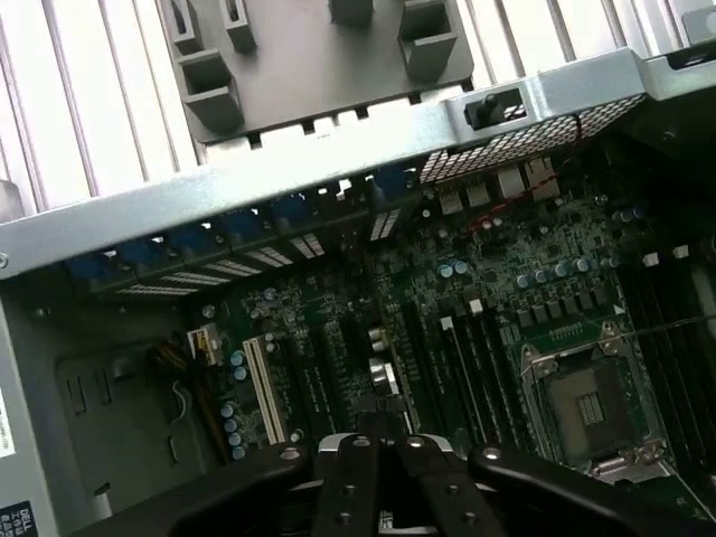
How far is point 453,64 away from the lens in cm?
31.8

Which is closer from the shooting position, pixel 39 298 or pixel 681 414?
pixel 39 298

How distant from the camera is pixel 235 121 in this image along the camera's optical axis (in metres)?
0.311

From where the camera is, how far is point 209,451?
268 mm

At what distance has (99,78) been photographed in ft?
1.056

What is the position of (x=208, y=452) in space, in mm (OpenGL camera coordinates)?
(-90, -108, -266)

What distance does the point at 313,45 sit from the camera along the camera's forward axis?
0.319 meters

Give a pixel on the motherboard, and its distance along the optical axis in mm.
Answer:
(503, 281), 290 mm

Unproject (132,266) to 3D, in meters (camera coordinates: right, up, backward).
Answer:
(-0.092, 0.003, -0.180)

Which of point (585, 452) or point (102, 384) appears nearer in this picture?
point (102, 384)

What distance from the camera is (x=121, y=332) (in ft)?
0.683

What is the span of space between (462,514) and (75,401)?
0.501 feet

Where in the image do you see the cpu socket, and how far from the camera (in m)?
[587, 404], 0.283 m

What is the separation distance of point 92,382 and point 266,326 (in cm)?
12.1

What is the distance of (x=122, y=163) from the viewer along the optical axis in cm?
31.6

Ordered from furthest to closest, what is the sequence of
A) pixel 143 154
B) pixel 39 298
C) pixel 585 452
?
pixel 143 154 > pixel 585 452 > pixel 39 298

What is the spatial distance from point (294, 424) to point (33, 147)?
0.900ft

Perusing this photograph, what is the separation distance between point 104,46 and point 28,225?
0.253m

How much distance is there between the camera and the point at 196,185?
0.142 metres
